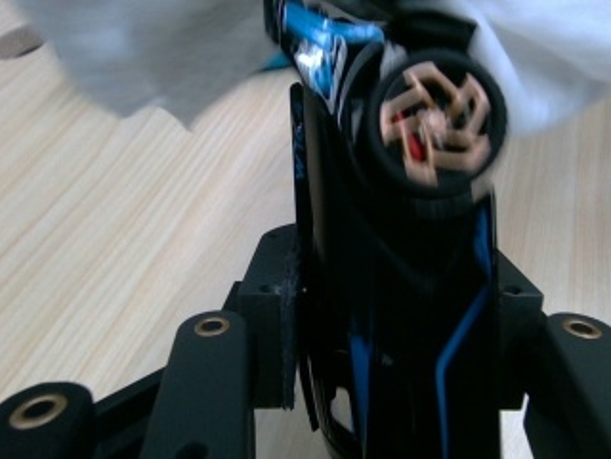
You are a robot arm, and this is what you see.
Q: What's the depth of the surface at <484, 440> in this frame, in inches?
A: 2.5in
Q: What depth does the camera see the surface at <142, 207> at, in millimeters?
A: 228mm
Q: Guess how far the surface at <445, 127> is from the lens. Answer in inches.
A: 2.4in
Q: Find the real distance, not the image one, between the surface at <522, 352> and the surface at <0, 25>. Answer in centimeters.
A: 46.1cm
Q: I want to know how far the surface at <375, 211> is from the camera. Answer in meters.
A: 0.065m
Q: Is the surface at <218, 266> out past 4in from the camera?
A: Yes
